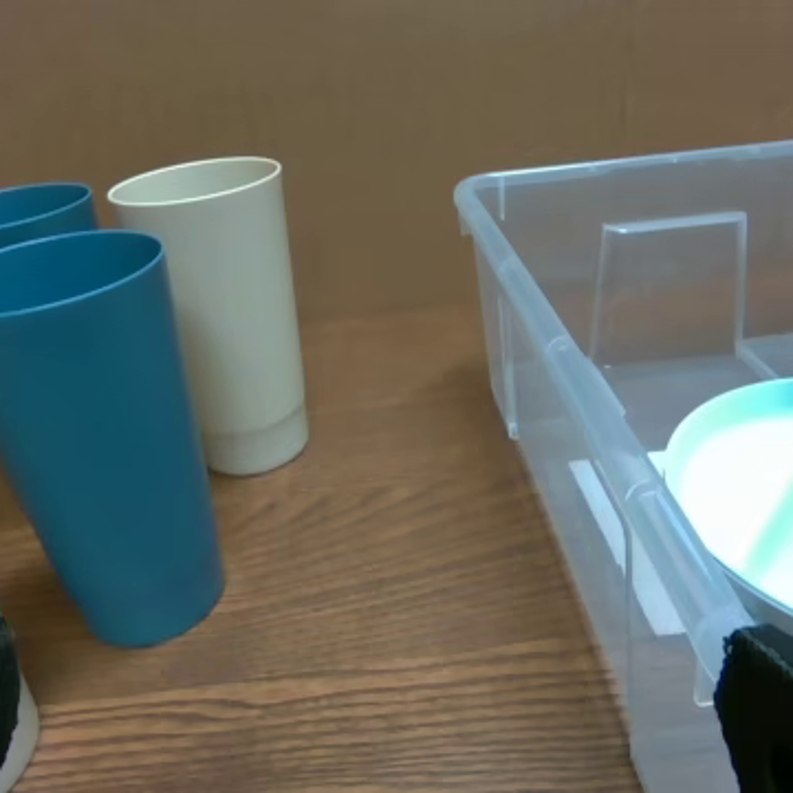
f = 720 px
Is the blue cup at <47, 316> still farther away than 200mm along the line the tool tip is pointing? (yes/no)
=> no
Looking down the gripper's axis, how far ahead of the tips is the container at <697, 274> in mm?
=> 365mm
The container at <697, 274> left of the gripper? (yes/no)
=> no
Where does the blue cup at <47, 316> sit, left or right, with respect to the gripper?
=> left
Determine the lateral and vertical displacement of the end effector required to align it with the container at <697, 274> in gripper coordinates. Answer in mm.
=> right by 202mm / down by 54mm
